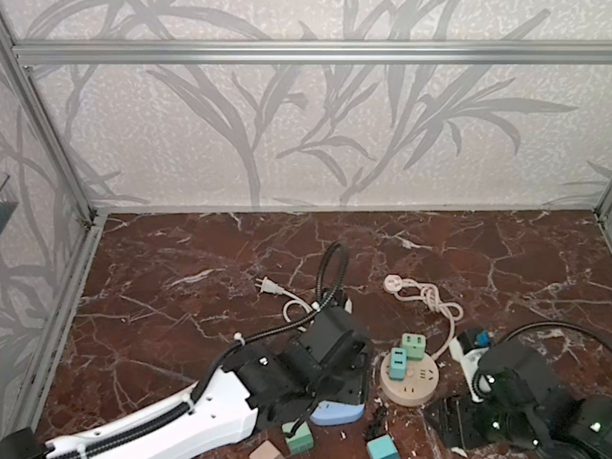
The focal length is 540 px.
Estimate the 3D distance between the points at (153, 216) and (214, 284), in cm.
26.1
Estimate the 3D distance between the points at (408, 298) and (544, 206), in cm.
44.8
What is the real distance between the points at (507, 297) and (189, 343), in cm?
63.1
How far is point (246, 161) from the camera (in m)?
1.19
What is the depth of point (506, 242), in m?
1.19
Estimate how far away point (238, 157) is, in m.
1.18
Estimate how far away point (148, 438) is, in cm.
46.8
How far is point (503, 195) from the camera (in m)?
1.27
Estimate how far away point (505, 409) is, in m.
0.61
